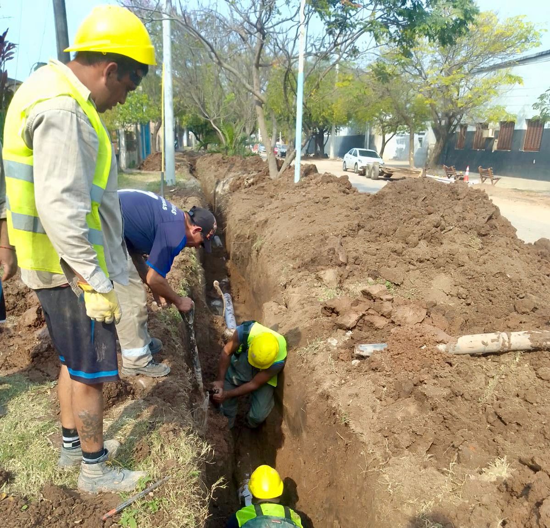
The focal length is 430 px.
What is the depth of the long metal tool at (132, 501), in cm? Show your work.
Edge pixels: (101, 519), (170, 476)
Physical size parallel to the image plane ~ 41.7 cm
Size in the image = sqrt((170 - 101)**2 + (519 - 476)**2) = 81 px
Distance from the camera = focal length * physical size / size in the image = 430 * 41.7 / 81 = 221.4 cm
